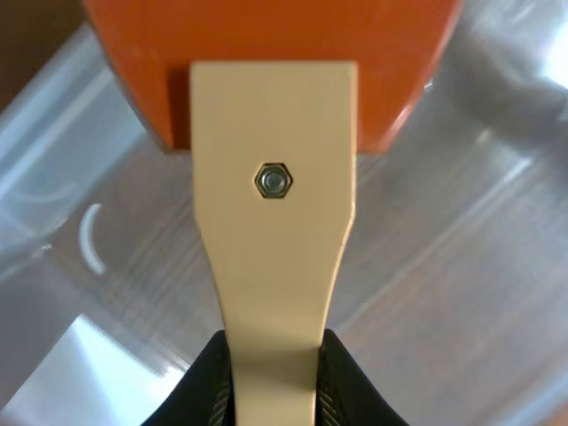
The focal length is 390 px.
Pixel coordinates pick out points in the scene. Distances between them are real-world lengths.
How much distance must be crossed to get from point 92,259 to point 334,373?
7.03 inches

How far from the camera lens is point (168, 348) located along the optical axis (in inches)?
8.88

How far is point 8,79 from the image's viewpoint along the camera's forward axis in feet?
0.596

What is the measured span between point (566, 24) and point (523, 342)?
0.639 ft

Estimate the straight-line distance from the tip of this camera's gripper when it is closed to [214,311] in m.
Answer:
0.136

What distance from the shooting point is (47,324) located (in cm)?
21.3

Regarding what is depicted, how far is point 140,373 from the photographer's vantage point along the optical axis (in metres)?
0.227

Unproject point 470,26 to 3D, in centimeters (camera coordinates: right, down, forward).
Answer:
(9.8, -9.9, 20.3)

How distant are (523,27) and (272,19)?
0.641 ft

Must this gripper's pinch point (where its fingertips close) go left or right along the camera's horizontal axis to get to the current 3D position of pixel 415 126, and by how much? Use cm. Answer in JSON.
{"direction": "right", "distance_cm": 7.5}

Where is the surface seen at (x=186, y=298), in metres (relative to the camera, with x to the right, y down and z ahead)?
(-0.056, 0.049, 0.220)

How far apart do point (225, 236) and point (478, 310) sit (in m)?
0.219

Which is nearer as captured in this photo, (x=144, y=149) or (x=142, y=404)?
(x=144, y=149)

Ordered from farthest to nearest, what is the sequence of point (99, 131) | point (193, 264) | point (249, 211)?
1. point (193, 264)
2. point (99, 131)
3. point (249, 211)

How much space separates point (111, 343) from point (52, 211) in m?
0.083

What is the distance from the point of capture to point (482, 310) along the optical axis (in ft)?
0.807

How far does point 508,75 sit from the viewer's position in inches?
8.34

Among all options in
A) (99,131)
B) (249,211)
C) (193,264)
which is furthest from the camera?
(193,264)

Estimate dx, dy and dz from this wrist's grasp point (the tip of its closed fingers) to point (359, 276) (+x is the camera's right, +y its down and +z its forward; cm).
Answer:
(4.7, 0.4, 13.5)

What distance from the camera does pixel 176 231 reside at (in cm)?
21.0

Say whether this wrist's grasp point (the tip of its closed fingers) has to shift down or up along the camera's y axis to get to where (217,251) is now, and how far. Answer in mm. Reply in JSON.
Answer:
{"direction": "up", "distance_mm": 25}

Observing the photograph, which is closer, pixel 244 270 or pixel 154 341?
pixel 244 270

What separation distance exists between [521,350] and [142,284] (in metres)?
0.248

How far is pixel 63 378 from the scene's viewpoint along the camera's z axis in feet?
0.728

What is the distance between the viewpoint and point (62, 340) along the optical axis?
0.709 ft

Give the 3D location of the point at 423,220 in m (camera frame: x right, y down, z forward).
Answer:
(0.081, 0.005, 0.226)
